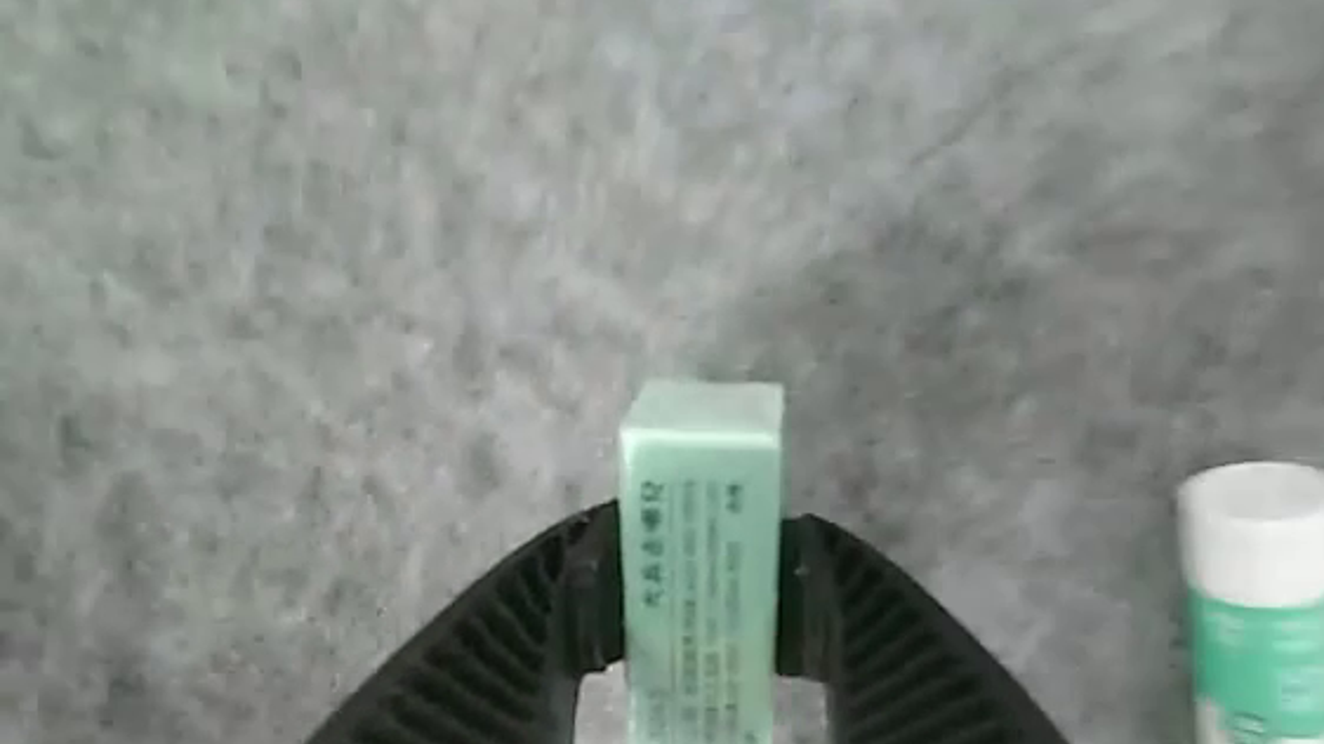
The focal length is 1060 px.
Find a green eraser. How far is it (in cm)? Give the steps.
Location: (700, 679)
Edge pixels: (627, 650), (773, 653)
Size in the image = sqrt((773 - 627)^2 + (653 - 650)^2) = 146 px
Real size ≈ 1.7 cm
Distance = focal length * real size / size in the image = 1060 * 1.7 / 146 = 12.3 cm
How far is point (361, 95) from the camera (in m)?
0.134
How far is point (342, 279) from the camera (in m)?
0.140
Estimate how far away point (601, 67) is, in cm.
13.4
